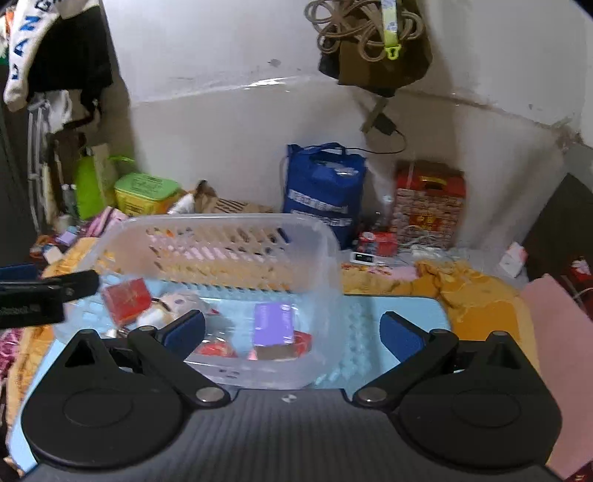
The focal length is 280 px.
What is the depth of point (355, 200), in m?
0.843
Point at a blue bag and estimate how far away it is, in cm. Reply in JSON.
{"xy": [324, 183], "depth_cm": 80.2}
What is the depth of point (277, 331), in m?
0.247
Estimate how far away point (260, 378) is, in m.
0.168
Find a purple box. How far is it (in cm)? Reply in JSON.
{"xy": [274, 328], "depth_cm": 25.0}
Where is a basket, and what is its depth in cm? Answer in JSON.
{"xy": [241, 261], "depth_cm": 34.3}
